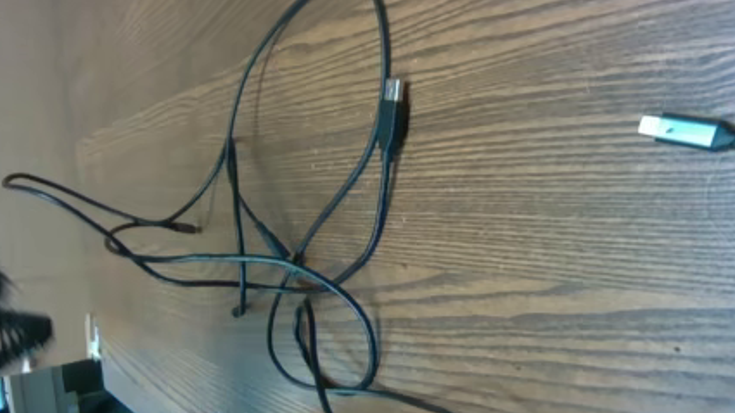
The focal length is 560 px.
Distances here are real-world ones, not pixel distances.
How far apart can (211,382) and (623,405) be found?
0.458 meters

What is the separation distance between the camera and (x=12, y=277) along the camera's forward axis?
0.885 metres

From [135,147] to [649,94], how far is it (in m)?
0.625

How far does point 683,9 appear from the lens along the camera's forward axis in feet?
0.708

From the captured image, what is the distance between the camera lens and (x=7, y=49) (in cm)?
88.4

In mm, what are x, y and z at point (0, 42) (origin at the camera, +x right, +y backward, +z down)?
(-575, -879, -257)

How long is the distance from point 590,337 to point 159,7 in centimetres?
54.6

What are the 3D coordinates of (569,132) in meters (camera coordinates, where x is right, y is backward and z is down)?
(0.090, -0.254, -0.033)

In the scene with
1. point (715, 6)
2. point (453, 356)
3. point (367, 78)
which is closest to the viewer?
point (715, 6)

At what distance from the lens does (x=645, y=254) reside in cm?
23.1

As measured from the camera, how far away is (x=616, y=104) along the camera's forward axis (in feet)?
0.777

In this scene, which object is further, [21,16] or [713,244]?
[21,16]

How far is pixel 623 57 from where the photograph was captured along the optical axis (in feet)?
0.768

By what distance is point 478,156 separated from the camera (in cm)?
29.4

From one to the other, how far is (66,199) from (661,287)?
94.3cm

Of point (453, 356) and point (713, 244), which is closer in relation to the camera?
point (713, 244)

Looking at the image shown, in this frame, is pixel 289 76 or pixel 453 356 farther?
pixel 289 76

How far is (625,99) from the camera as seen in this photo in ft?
0.769

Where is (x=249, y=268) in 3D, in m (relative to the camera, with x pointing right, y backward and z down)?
(-0.104, -0.495, 0.056)

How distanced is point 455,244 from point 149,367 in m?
0.598

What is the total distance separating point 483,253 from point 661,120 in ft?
0.353

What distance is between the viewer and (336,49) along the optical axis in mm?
378

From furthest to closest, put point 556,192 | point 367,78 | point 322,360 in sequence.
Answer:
point 322,360
point 367,78
point 556,192
